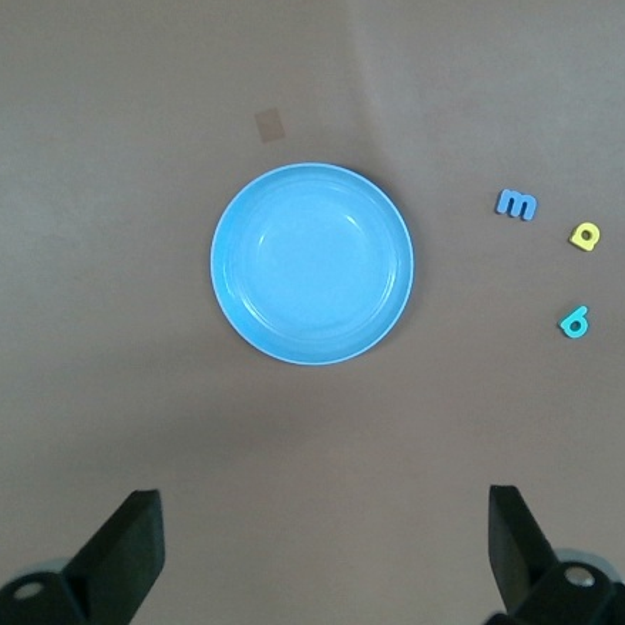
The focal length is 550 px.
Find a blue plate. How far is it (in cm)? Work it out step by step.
Pixel: (311, 265)
Endpoints: (209, 264), (413, 264)
Span in pixels = 413 − 209 = 204 px
Real span ≈ 19.9 cm
Depth = focal length × real span / span in pixels = 550 × 19.9 / 204 = 53.7 cm
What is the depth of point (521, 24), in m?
0.528
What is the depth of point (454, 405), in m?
0.582
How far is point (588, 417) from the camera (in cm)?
58.2
